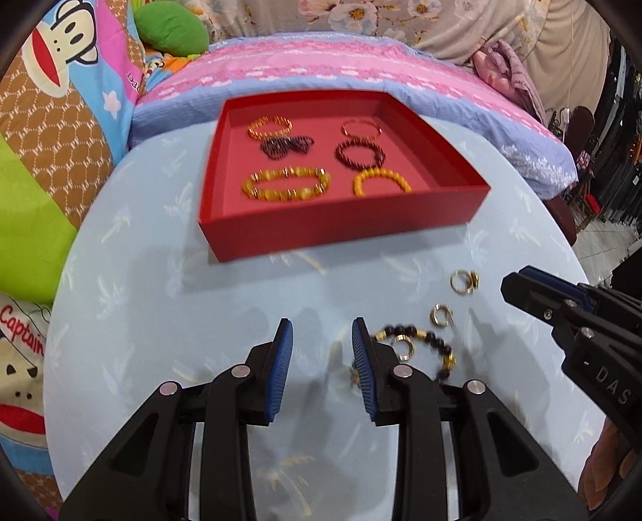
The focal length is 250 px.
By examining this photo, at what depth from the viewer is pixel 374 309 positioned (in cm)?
16.9

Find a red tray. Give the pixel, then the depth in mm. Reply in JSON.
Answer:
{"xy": [341, 229], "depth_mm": 182}

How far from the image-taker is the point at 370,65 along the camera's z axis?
47.1 centimetres

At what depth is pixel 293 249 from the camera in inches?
7.51

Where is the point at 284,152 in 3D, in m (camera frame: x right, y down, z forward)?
(-0.043, -0.125, 0.265)

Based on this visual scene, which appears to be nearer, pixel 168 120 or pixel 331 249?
pixel 331 249

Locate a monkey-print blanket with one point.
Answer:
(60, 100)

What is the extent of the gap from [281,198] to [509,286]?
195mm

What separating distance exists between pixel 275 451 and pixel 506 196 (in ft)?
1.216

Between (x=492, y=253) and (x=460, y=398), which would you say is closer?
(x=460, y=398)

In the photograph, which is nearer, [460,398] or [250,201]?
[460,398]

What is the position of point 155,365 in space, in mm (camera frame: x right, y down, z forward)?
(-118, 75, 135)

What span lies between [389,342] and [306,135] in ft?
0.873

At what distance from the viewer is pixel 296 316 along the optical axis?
164mm

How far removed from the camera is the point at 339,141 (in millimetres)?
288

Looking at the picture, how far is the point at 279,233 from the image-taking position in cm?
17.0

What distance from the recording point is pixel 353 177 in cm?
24.6

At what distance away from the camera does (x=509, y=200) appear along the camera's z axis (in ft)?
0.831

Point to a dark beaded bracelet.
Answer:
(425, 339)

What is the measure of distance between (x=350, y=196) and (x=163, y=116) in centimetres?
38.9
